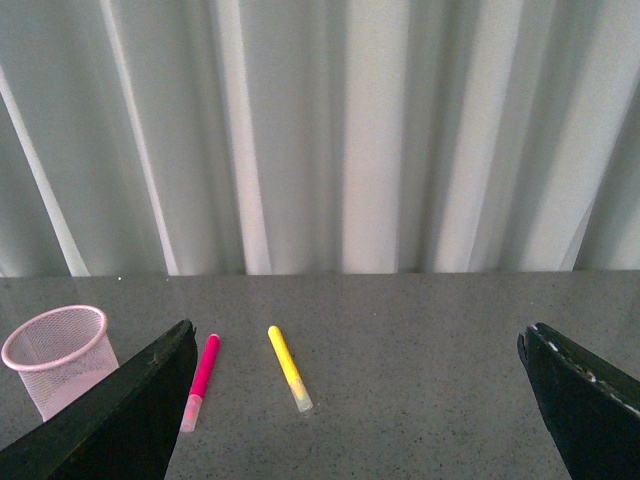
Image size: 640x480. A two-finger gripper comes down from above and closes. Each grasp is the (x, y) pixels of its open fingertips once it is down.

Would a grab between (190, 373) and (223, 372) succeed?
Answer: Yes

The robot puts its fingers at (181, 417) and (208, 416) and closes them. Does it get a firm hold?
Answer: No

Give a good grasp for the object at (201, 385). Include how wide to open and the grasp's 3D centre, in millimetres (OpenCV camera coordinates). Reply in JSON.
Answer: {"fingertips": [[193, 376], [219, 375]], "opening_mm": 31, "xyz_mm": [-133, 152, 462]}

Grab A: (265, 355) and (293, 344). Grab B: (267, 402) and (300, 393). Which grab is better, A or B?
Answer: A

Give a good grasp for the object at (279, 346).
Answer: [[271, 369], [300, 361]]

